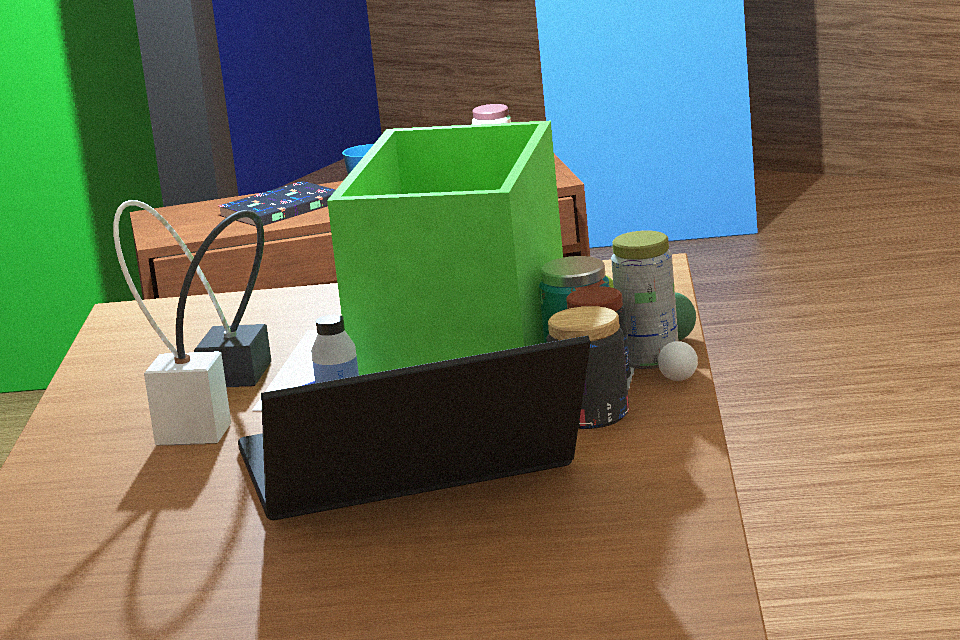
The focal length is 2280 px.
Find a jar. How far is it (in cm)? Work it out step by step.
Location: (602, 362)
Edges: (577, 307), (608, 425)
Size in the image = sqrt((608 - 577)^2 + (425 - 307)^2) = 122 px
Actual size ≈ 12.7 cm
Depth = focal length * actual size / size in the image = 2280 * 12.7 / 122 = 237.3 cm
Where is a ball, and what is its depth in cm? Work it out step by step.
Location: (677, 361)
Edges: (658, 361), (697, 361)
Size in the image = 697 - 658 = 39 px
Actual size ≈ 4.2 cm
Depth = focal length * actual size / size in the image = 2280 * 4.2 / 39 = 245.5 cm
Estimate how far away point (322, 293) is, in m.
2.884
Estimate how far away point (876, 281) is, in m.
5.055
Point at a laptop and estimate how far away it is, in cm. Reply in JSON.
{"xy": [417, 428], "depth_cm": 215.6}
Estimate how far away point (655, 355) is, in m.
2.496
